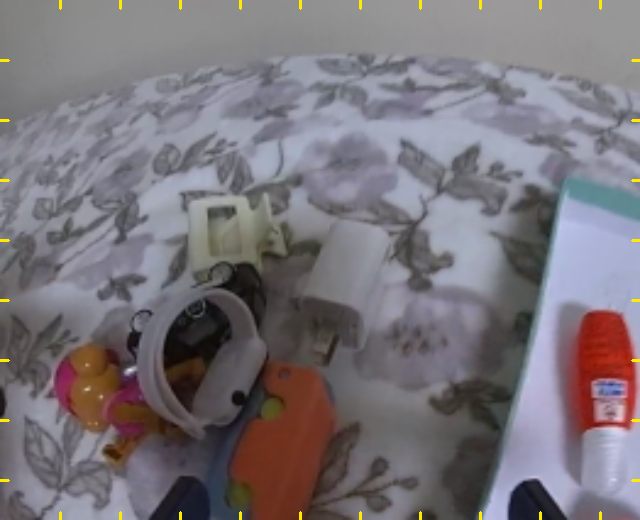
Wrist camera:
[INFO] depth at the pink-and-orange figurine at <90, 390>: 0.179 metres
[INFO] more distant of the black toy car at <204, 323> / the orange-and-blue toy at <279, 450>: the black toy car
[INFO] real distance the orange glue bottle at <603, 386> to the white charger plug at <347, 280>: 0.110 metres
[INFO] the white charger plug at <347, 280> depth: 0.173 metres
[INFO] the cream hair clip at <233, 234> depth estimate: 0.231 metres
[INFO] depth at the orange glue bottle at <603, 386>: 0.136 metres
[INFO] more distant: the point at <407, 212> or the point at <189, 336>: the point at <407, 212>
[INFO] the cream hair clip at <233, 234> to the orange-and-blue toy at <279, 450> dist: 0.119 metres
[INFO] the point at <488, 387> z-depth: 0.170 metres
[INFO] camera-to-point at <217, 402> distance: 0.161 metres
